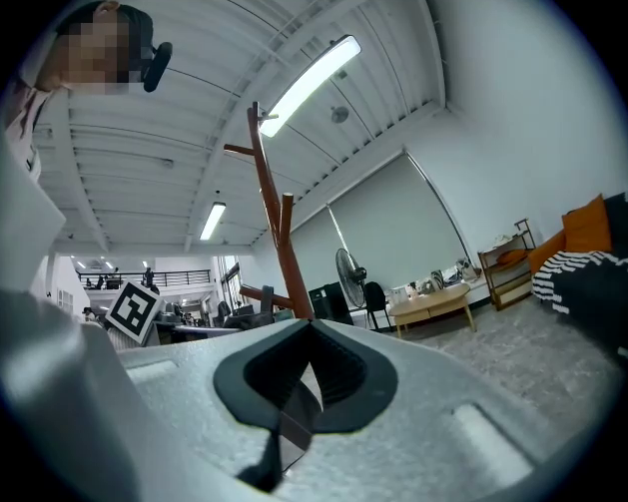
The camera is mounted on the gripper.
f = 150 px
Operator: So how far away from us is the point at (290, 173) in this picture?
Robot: 2.33 metres
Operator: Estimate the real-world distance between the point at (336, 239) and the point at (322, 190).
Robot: 1.01 metres
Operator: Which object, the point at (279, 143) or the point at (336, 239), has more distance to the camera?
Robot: the point at (336, 239)
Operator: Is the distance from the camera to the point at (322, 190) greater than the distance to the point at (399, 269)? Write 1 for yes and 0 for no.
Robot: 1
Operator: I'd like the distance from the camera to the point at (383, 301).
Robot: 2.15 metres
